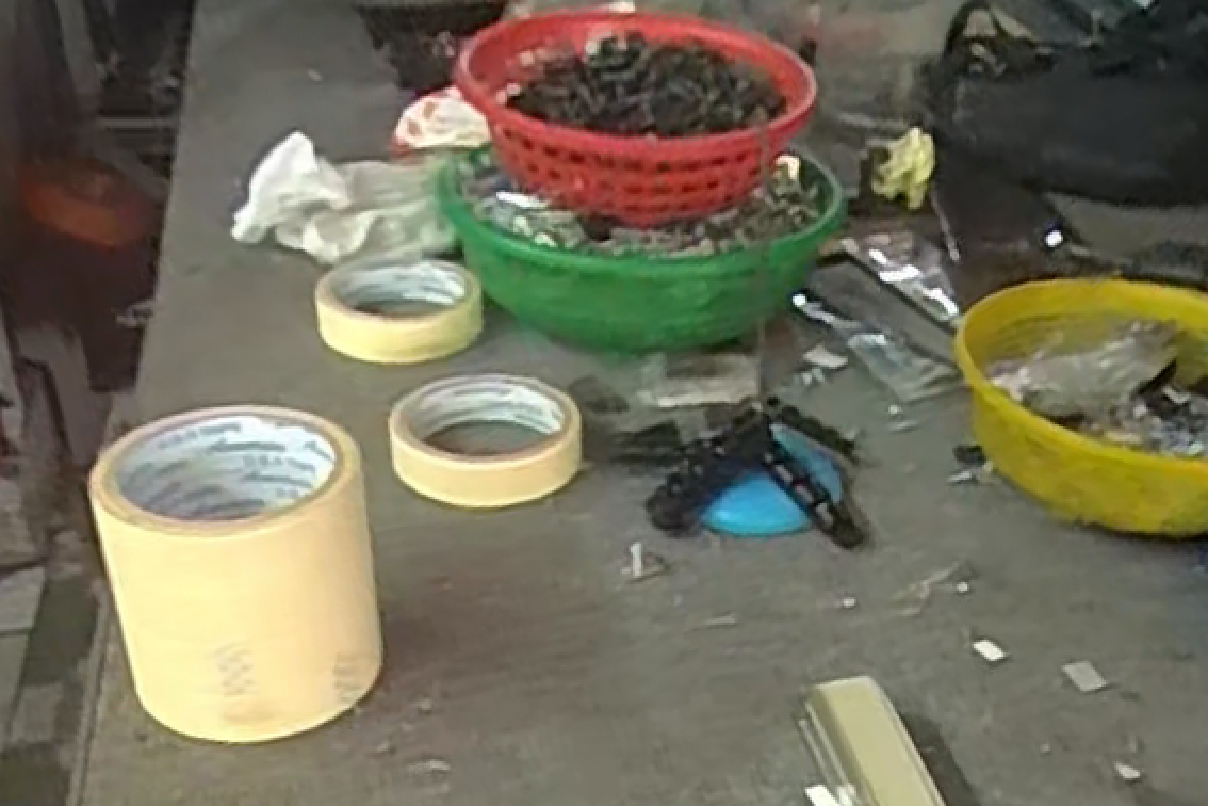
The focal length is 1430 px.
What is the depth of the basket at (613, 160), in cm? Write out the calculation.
Edge pixels: (453, 71), (815, 107)
Actual size ≈ 20.2 cm
Apparent size = sqrt((815 - 453)^2 + (107 - 71)^2) = 364 px
Distance from the camera = focal length * actual size / apparent size = 1430 * 20.2 / 364 = 79.4 cm
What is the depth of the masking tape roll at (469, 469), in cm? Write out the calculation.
Edge pixels: (389, 441), (583, 441)
Actual size ≈ 10.0 cm
Apparent size = 583 - 389 = 194 px
Distance from the camera = focal length * actual size / apparent size = 1430 * 10.0 / 194 = 73.7 cm
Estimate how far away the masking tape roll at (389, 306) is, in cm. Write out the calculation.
Edge pixels: (315, 318), (484, 307)
Actual size ≈ 10.0 cm
Apparent size = sqrt((484 - 315)^2 + (318 - 307)^2) = 169 px
Distance from the camera = focal length * actual size / apparent size = 1430 * 10.0 / 169 = 84.6 cm
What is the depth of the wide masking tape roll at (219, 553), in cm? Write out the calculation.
Edge pixels: (236, 405), (236, 744)
Actual size ≈ 13.0 cm
Apparent size = 744 - 405 = 339 px
Distance from the camera = focal length * actual size / apparent size = 1430 * 13.0 / 339 = 54.8 cm
